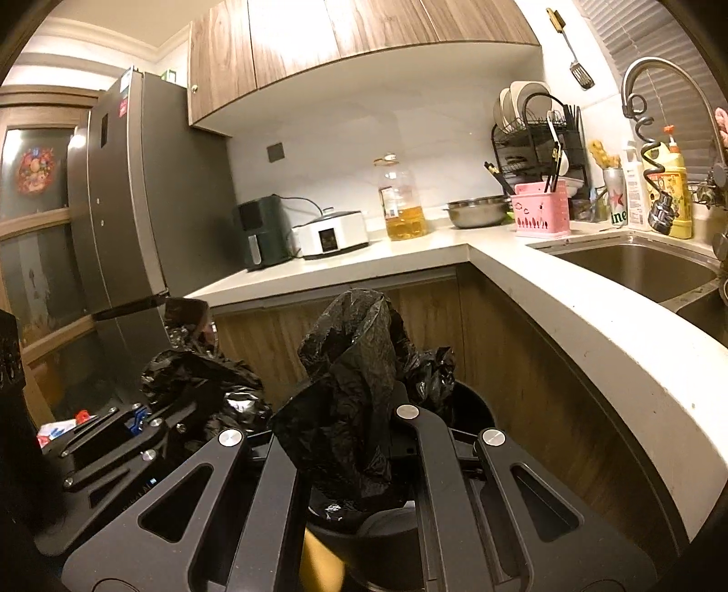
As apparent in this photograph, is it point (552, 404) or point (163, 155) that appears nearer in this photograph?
point (552, 404)

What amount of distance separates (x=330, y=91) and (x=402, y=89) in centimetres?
34.2

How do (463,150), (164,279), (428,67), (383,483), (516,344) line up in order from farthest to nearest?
(463,150)
(428,67)
(164,279)
(516,344)
(383,483)

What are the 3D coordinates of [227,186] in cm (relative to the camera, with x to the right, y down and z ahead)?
(-68.0, -52.7, 122.9)

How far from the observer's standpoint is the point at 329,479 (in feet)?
0.22

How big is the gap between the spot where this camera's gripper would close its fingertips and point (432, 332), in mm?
682

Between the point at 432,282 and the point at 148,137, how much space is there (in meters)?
1.14

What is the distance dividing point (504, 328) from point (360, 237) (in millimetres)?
651

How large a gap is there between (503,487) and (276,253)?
3.822ft

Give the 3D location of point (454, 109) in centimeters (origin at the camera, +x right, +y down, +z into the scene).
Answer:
(44.0, -84.6, 104.3)

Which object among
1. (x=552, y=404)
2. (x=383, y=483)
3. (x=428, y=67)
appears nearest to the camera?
(x=383, y=483)

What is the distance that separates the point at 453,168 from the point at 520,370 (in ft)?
3.27

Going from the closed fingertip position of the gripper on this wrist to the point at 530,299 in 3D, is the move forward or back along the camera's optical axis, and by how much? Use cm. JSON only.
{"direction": "forward", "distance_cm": 17.0}

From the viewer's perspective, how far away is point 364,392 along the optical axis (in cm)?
7.8

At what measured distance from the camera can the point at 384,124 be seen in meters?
1.12

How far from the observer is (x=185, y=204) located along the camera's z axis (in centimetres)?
93.4

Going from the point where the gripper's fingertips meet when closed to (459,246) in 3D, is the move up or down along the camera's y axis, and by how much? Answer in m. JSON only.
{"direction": "up", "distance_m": 0.148}

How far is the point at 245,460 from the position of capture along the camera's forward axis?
6.6cm

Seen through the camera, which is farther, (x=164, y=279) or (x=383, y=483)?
(x=164, y=279)

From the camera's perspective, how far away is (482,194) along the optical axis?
1.14 metres

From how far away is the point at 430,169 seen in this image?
1.15 m

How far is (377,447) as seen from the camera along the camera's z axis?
76 millimetres

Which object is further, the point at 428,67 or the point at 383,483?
the point at 428,67

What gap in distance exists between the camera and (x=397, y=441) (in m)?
0.08

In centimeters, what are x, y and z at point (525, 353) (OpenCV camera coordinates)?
(28.4, 10.9, 40.8)

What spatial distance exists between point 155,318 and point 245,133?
103.6cm

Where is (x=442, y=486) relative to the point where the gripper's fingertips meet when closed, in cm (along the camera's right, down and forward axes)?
(1.9, 1.1, -7.7)
